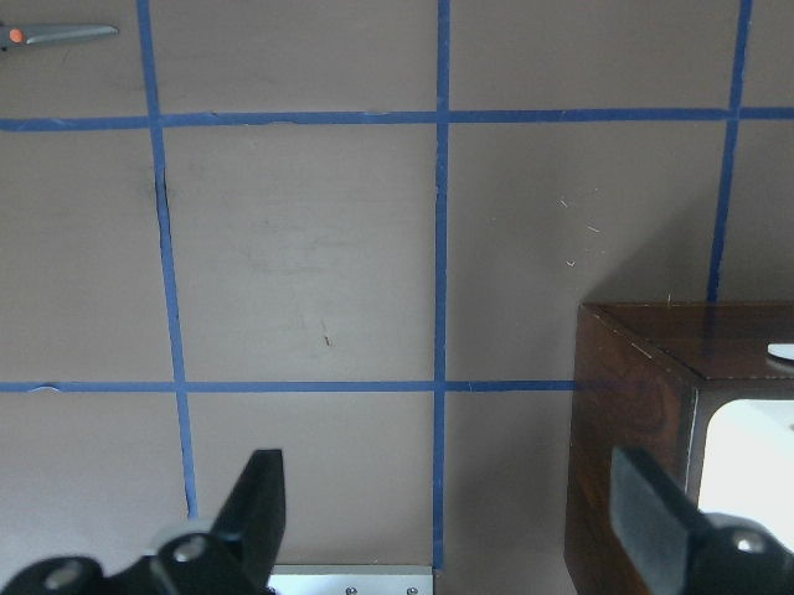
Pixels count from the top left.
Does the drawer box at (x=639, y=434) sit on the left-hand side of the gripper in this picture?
no
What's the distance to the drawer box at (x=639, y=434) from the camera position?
400 mm.
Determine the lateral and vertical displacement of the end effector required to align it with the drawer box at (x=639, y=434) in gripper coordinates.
154 mm right / 62 mm down.
